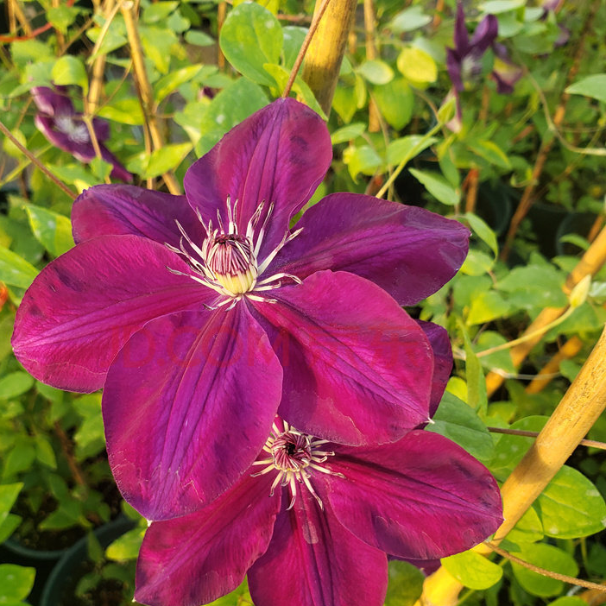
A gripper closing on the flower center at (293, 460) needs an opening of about 3.0 centimetres.
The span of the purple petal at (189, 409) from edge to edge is 4.5 centimetres.
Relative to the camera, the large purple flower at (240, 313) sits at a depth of 27.8 centimetres.
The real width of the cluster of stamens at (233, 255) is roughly 4.0 centimetres.
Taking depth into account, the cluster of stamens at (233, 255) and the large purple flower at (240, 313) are 1.8 centimetres apart.
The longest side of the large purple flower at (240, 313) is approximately 12.4 centimetres.
